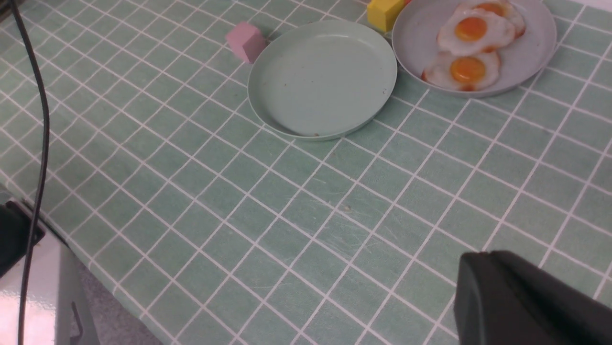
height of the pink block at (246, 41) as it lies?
3.6 cm.

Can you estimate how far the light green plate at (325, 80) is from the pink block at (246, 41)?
11.9 cm.

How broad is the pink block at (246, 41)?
4.8 cm.

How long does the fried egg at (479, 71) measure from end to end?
8.5 cm.

